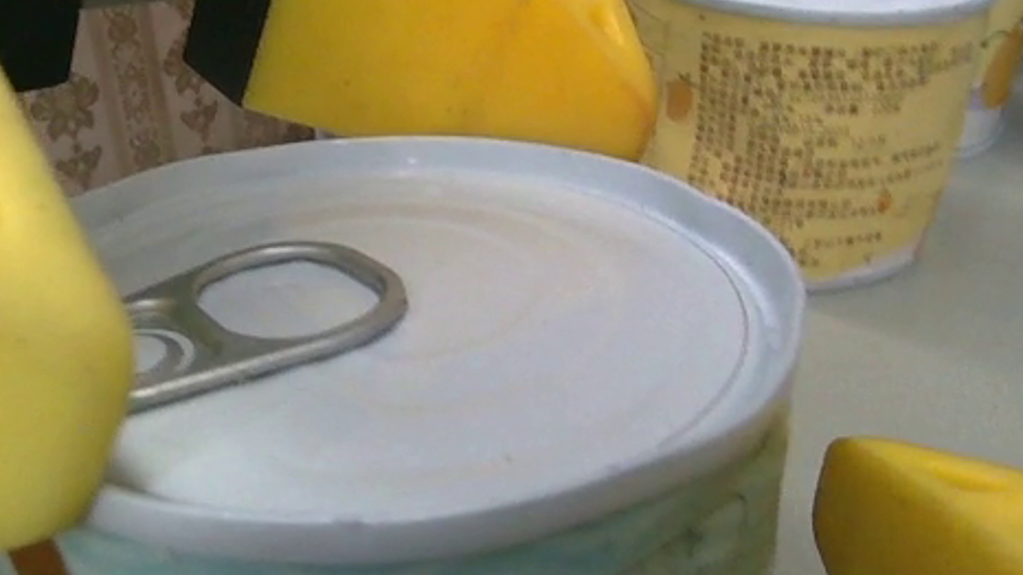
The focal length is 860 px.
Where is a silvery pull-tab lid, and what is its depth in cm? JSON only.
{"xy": [205, 358], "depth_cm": 6.9}
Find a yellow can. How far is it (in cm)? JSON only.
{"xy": [811, 47], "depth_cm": 15.9}
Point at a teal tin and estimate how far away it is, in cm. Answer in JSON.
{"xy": [565, 420], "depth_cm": 6.2}
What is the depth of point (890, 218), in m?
0.177
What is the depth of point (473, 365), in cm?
6.9
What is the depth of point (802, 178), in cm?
17.1
